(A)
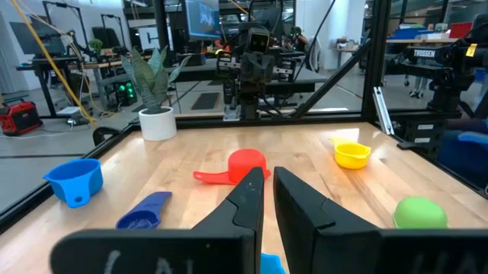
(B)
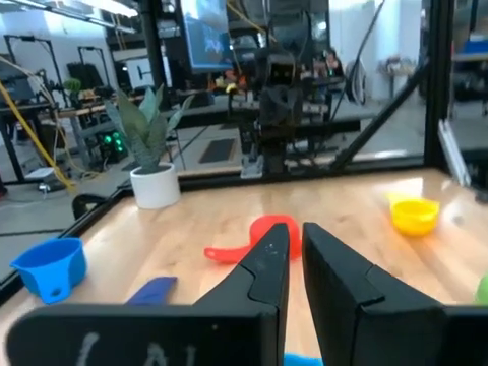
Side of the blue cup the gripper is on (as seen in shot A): right
